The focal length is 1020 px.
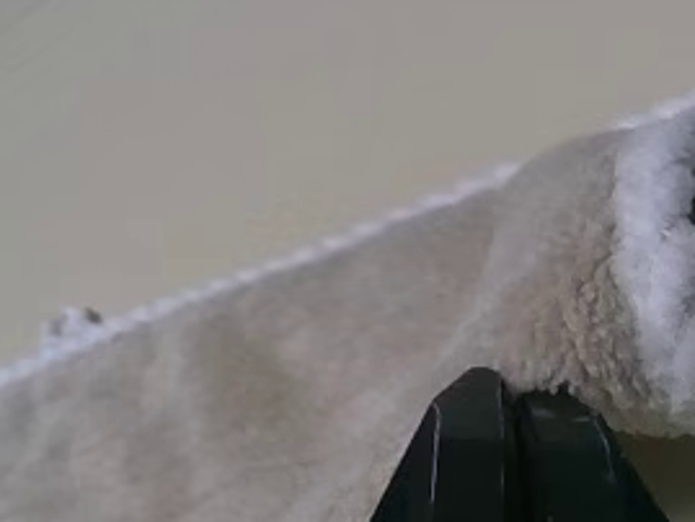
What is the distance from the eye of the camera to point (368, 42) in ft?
1.096

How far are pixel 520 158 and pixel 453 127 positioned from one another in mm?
31

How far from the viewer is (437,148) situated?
0.275 m

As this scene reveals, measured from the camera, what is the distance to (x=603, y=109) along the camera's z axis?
242 mm

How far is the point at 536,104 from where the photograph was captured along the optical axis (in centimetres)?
25.9

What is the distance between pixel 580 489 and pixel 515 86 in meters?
0.188

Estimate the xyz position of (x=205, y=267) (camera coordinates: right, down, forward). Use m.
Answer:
(-0.043, 0.002, 0.316)

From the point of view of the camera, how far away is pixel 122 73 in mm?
461

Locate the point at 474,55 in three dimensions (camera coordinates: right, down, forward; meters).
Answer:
(0.036, -0.058, 0.291)

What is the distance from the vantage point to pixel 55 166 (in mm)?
446

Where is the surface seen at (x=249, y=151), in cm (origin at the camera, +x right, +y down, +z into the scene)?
(-3.2, -3.6, 34.2)

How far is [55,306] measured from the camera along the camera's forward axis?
1.203 ft

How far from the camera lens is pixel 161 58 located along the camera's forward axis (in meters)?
0.441

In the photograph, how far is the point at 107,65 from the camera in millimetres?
478
